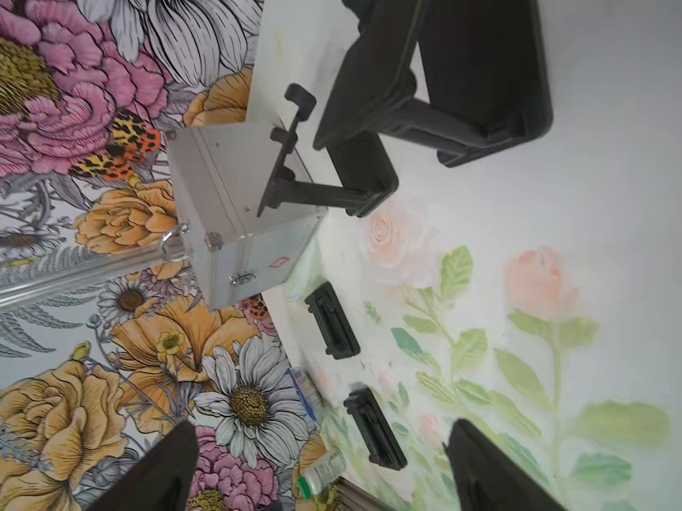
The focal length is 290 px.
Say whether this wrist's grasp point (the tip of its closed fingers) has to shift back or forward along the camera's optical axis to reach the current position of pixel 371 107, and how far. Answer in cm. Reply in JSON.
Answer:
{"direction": "forward", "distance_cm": 3.1}

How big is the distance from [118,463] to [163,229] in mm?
496

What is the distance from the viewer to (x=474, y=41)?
19.7cm

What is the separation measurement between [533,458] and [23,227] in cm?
79.0

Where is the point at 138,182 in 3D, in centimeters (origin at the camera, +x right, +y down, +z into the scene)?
(-38.6, -12.9, 52.4)

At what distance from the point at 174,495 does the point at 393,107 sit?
6.02 inches

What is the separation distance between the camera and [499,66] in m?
0.189

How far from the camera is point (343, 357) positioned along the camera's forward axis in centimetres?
46.1

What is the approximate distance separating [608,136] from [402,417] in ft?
1.191

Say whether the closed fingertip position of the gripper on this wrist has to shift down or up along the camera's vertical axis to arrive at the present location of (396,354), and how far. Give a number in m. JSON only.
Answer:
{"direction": "down", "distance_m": 0.064}

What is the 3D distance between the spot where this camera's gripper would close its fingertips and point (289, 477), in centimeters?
77.5

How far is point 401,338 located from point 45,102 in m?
0.520

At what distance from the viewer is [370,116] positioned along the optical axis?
0.129m

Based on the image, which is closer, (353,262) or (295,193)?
(295,193)

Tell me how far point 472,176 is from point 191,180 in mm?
294

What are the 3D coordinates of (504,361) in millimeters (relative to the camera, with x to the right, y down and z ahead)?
(137, 84, 249)

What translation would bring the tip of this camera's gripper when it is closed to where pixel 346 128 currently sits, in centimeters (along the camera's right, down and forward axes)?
(0.8, -11.1, 4.8)

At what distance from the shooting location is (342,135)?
14.6 centimetres

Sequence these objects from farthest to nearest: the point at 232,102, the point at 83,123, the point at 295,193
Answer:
the point at 232,102 → the point at 83,123 → the point at 295,193

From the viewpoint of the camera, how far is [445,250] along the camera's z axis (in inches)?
10.41

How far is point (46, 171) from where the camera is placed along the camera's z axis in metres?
0.411

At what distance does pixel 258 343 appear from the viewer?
78.3cm

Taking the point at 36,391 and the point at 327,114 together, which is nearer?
the point at 327,114

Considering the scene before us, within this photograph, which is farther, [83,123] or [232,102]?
[232,102]

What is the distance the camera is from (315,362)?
23.49 inches

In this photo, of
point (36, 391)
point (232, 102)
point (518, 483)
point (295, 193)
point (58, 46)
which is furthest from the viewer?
point (36, 391)

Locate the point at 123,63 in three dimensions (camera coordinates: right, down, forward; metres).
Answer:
(-0.276, -0.226, 0.353)
